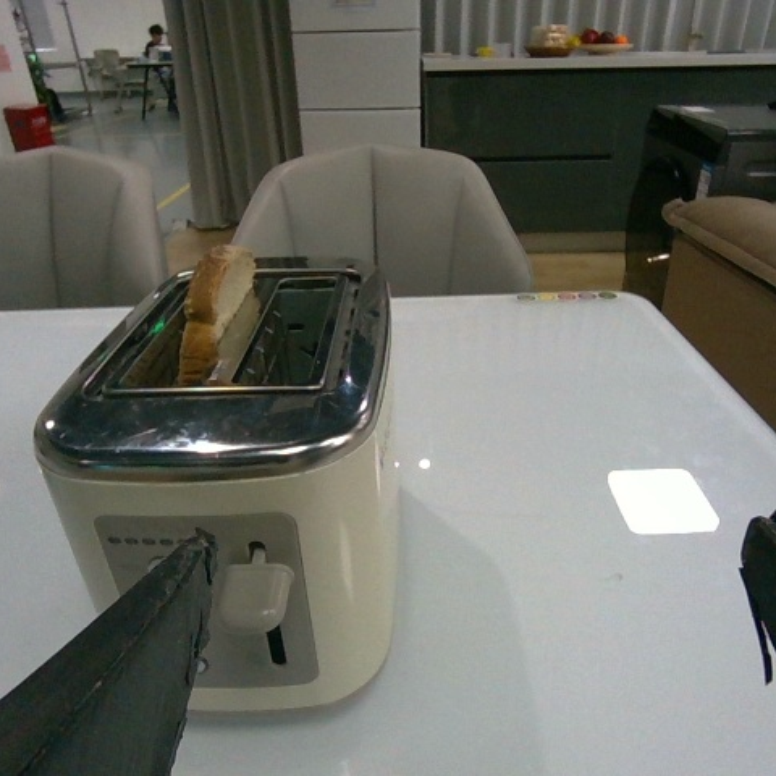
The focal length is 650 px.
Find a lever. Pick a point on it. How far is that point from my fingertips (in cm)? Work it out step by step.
Where the fingertips would meet: pixel (449, 540), depth ≈ 10.0 cm
Lever: pixel (256, 595), depth ≈ 25.0 cm
Ahead = object depth - fingertip depth = 25.0 - 10.0 = 15.0 cm
Right of the fingertips ≈ -6.3 cm
Down from the fingertips ≈ 5.5 cm
Straight-line distance = √(ahead² + right² + down²) = √(15.0² + (-6.3)² + 5.5²) = 17.2 cm
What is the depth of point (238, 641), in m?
0.292
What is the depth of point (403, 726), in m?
0.351
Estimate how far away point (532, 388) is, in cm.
66.3
